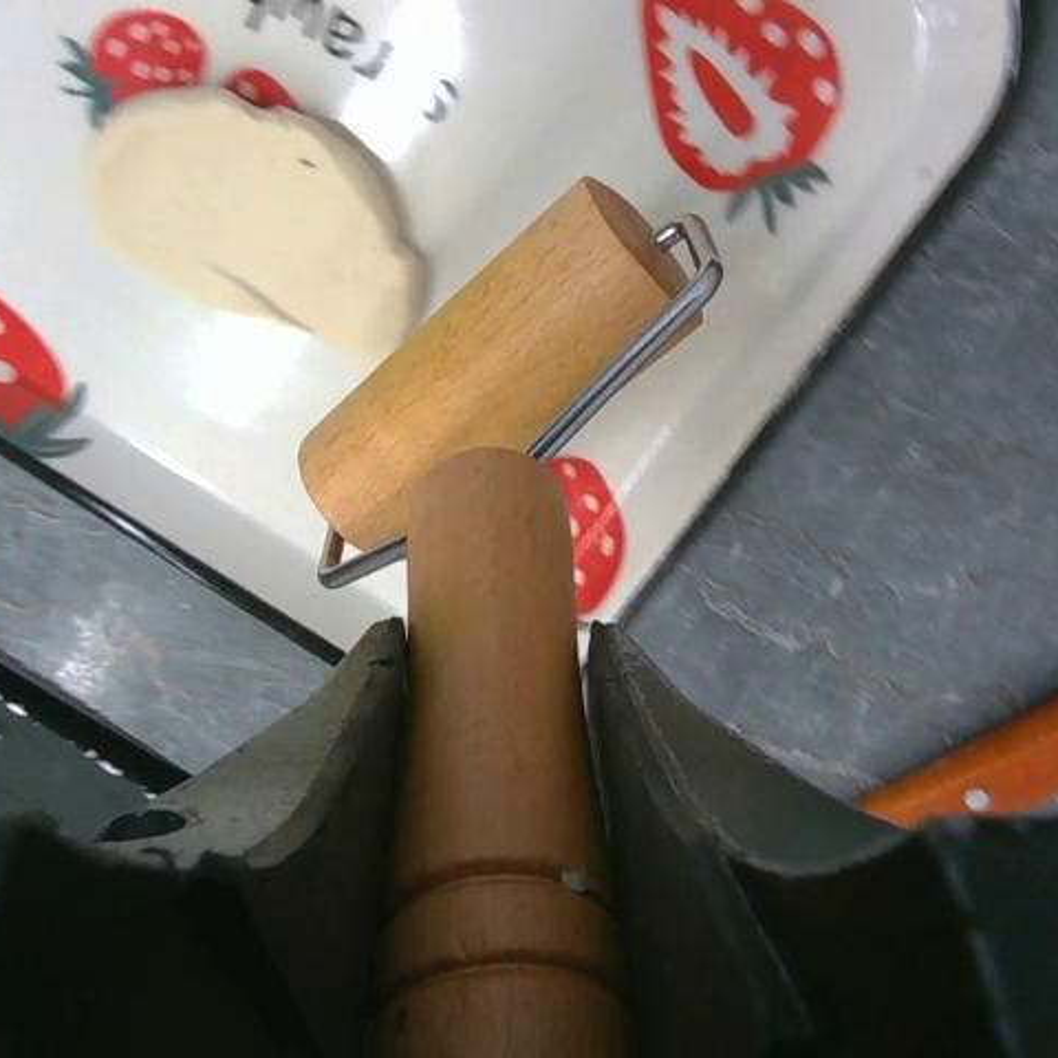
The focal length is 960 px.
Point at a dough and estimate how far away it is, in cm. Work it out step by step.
Pixel: (241, 203)
Endpoints: (92, 150), (422, 269)
Apparent size = √((422 − 92)² + (269 − 150)²) = 351 px
Actual size ≈ 10.3 cm
Depth = focal length × actual size / apparent size = 960 × 10.3 / 351 = 28.2 cm
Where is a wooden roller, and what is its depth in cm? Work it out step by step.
Pixel: (468, 391)
Endpoints: (329, 523), (647, 221)
Apparent size = √((647 − 329)² + (523 − 221)²) = 439 px
Actual size ≈ 9.4 cm
Depth = focal length × actual size / apparent size = 960 × 9.4 / 439 = 20.6 cm
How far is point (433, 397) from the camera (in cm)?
19.8
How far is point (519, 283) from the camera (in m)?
0.186
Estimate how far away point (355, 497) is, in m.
0.211
